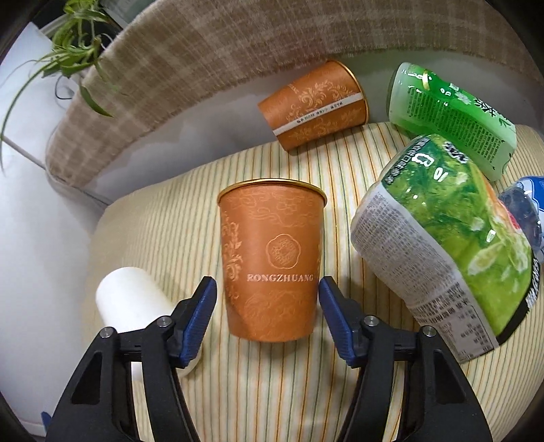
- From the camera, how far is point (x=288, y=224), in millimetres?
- 99 millimetres
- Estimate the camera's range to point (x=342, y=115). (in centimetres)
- 14.9 centimetres
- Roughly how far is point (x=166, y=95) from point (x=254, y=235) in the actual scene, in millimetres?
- 207 millimetres
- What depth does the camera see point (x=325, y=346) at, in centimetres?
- 12.5 centimetres
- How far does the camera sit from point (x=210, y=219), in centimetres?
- 20.8 centimetres
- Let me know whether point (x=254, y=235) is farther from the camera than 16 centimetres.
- No
